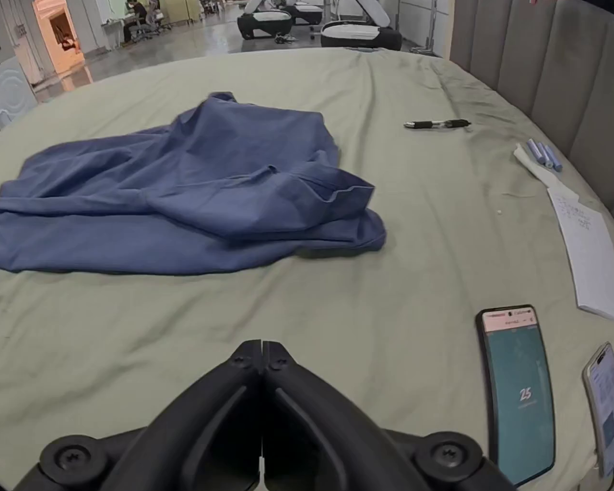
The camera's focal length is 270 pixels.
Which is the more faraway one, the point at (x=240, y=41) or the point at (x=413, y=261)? point at (x=240, y=41)
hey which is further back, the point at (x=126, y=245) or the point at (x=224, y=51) point at (x=224, y=51)
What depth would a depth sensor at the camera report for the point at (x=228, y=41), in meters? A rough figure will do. 3.1
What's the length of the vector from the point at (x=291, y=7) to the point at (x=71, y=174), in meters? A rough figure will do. 4.8
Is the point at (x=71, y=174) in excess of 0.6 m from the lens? No.
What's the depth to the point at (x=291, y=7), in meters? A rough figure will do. 3.3
